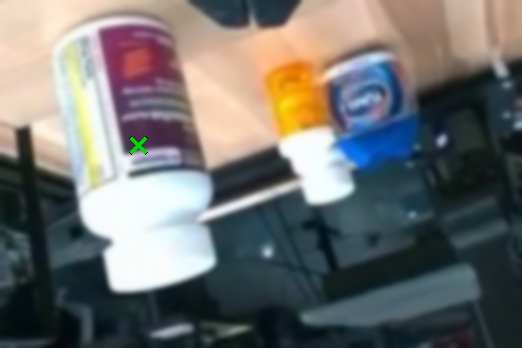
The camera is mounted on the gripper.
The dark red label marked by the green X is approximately 3.5 centimetres in width.
